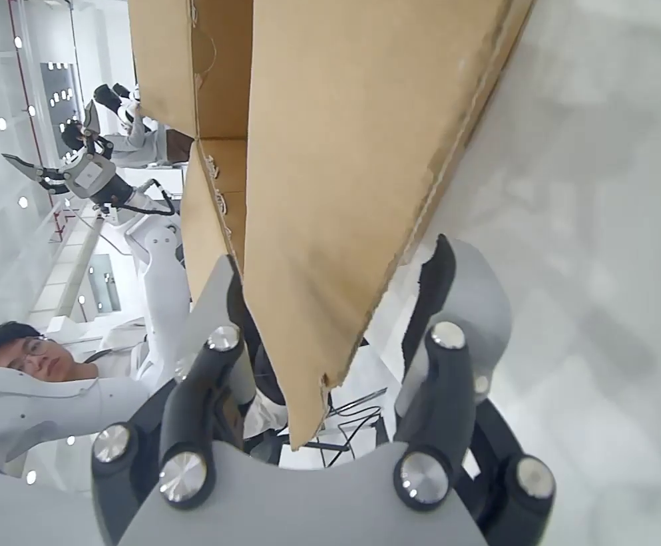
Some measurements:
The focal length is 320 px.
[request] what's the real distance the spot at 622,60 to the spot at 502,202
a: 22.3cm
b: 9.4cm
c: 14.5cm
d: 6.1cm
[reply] b: 9.4cm
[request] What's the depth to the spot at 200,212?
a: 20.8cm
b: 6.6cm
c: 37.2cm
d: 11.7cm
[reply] c: 37.2cm
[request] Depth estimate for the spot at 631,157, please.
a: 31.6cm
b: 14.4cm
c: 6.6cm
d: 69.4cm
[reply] b: 14.4cm
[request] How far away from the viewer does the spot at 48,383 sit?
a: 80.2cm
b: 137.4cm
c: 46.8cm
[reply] c: 46.8cm
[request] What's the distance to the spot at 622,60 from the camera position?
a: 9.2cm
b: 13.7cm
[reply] b: 13.7cm
